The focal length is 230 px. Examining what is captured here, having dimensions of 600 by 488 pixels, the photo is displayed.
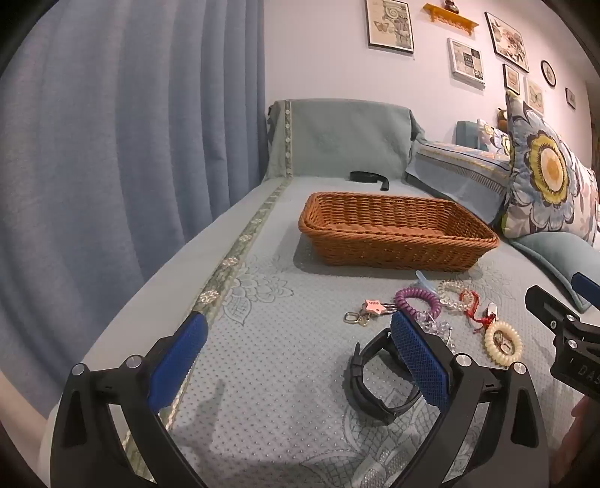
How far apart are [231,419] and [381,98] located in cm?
152.5

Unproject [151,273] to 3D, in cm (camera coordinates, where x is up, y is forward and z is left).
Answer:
(-5.4, 42.3, 32.0)

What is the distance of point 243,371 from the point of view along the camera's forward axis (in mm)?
167

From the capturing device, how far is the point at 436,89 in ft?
3.370

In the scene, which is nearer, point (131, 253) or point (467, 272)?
point (467, 272)

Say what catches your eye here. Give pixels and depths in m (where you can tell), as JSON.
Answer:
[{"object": "brown wicker basket", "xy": [394, 232]}, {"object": "purple coil bracelet", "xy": [416, 298]}, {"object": "cream coil bracelet", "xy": [503, 344]}, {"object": "pink star keychain", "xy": [369, 306], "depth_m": 0.220}, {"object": "black watch", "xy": [375, 379], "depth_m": 0.155}]

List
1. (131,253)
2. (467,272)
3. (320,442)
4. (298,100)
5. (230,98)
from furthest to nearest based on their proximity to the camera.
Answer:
(298,100) → (230,98) → (131,253) → (467,272) → (320,442)

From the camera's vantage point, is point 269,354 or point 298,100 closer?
point 269,354

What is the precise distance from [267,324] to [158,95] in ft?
1.626

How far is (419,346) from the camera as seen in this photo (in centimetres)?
7.7

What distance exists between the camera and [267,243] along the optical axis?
0.385 meters

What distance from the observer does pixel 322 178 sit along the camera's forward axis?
1.078 meters

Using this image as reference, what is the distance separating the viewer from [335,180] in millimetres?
1021

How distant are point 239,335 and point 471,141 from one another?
157.5 cm

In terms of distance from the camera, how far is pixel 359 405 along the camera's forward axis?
0.440ft

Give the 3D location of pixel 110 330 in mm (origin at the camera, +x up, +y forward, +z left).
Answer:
(-103, 203, 239)

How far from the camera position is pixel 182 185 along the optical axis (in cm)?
55.8

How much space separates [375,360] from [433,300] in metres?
0.109
